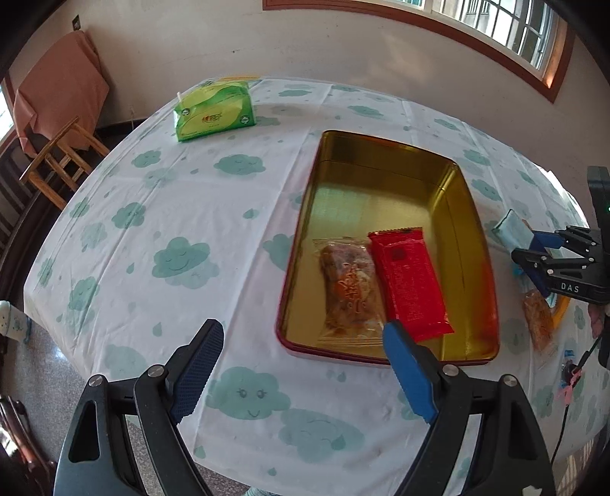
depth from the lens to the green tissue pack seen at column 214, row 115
Estimated at 29.3cm.

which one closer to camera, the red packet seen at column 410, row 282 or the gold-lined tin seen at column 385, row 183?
The red packet, I think.

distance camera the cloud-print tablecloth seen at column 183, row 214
24.2cm, roughly.

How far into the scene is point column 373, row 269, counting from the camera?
It's roughly 19.1cm from the lens.

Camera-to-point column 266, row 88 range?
Around 42.4cm.

